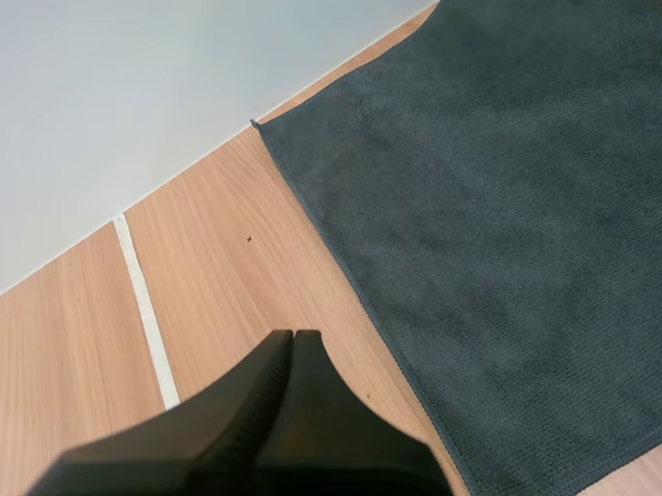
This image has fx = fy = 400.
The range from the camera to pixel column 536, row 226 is 0.251 metres.
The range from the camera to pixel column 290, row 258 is 0.308 metres.
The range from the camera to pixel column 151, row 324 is 0.321 metres.
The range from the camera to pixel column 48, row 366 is 0.336 metres.
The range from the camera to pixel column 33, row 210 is 0.345 metres.
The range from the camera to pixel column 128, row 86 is 0.307 metres.
